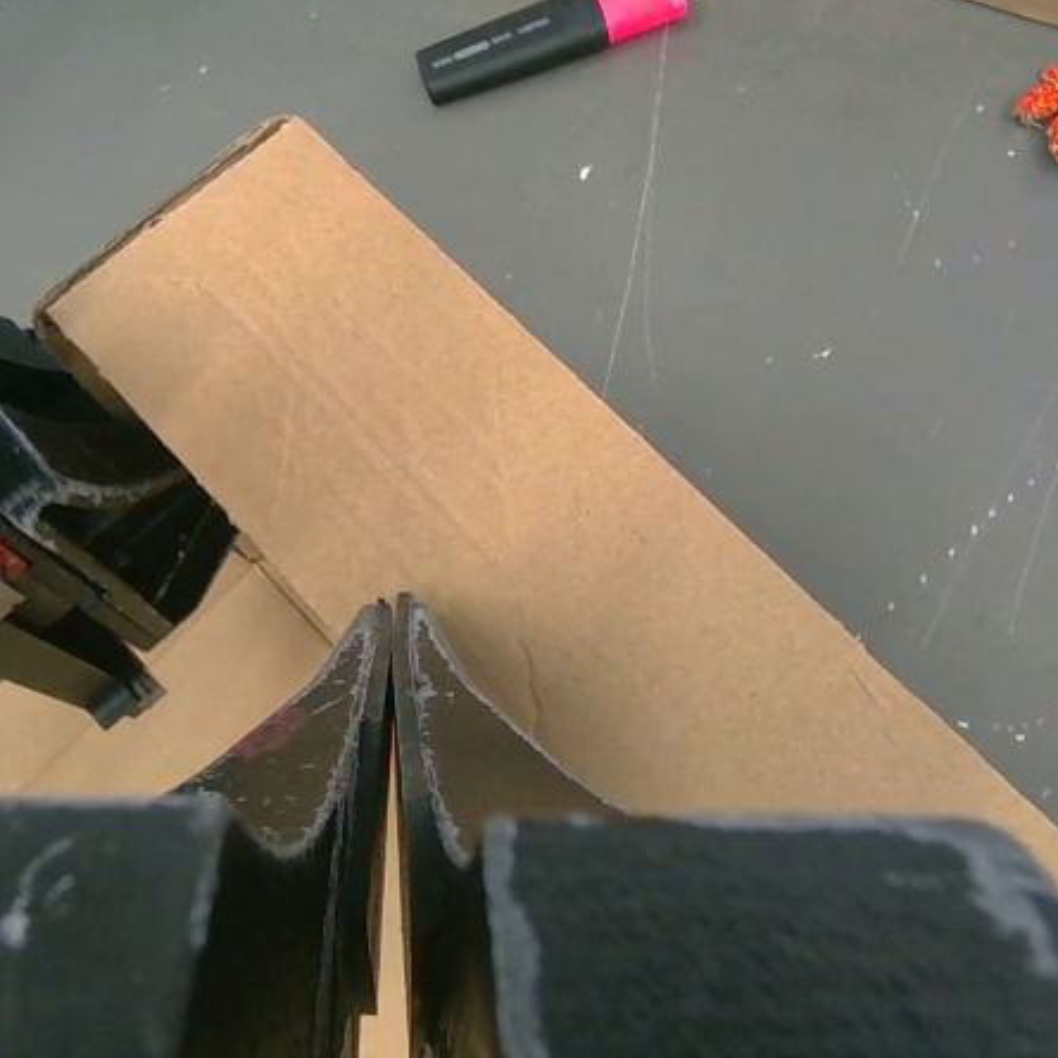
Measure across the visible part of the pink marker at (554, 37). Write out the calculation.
Real size ≈ 2.5 cm
Endpoints: (541, 3), (565, 63)
Apparent size = √((565 − 541)² + (63 − 3)²) = 65 px
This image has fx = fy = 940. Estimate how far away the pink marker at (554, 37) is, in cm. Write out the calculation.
Distance from the camera = focal length × real size ÷ apparent size = 940 × 2.5 ÷ 65 = 36.2 cm
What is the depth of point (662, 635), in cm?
14.7
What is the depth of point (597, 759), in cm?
14.3
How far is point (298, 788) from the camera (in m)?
0.079
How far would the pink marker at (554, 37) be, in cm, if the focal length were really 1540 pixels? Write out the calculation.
Distance from the camera = focal length × real size ÷ apparent size = 1540 × 2.5 ÷ 65 = 59.2 cm
